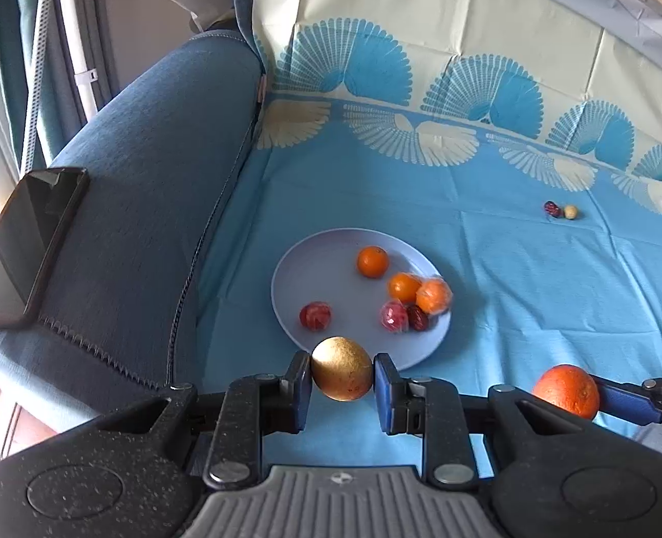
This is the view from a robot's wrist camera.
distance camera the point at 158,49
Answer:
79.3 centimeters.
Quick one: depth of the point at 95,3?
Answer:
63.4 centimeters.
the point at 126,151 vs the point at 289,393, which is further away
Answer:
The point at 126,151.
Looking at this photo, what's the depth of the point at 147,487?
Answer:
5.2 centimeters.
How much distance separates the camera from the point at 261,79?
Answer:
61.6 centimeters.
